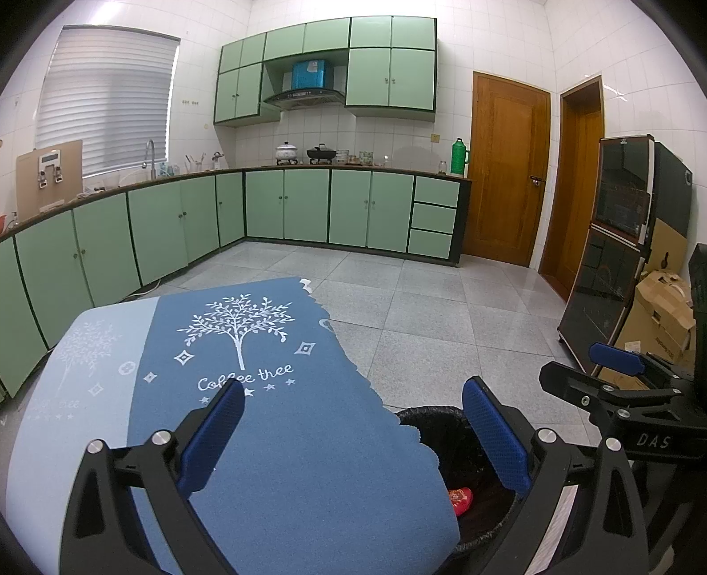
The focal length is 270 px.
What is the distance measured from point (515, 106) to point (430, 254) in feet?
6.139

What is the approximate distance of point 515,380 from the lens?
1005mm

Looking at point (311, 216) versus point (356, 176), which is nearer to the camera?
point (356, 176)

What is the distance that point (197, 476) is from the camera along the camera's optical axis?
0.055m

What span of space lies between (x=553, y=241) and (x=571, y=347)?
1.631 metres

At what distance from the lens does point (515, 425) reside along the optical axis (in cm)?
7.0

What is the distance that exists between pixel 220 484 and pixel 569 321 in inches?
65.11

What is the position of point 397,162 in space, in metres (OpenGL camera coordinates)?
(0.433, 1.259, -2.503)

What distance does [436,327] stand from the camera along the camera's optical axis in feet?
4.570

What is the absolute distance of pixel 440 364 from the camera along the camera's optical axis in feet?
3.660

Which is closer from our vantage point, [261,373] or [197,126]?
[261,373]

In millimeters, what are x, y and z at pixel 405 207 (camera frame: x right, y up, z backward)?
(435, 673, -2175)

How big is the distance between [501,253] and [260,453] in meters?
2.940

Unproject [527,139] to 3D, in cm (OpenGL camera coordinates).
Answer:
(175.6, 152.9, -205.0)

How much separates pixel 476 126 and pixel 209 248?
2777 millimetres

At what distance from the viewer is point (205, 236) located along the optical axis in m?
2.075

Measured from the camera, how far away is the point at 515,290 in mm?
1916

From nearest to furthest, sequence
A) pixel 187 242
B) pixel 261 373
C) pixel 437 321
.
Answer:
pixel 261 373
pixel 437 321
pixel 187 242

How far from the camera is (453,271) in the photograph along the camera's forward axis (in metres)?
2.189

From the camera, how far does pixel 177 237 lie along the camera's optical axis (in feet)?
5.792

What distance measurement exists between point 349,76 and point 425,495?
267.3 centimetres

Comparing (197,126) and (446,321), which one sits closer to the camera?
(446,321)

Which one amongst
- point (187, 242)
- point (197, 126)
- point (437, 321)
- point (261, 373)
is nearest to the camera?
point (261, 373)
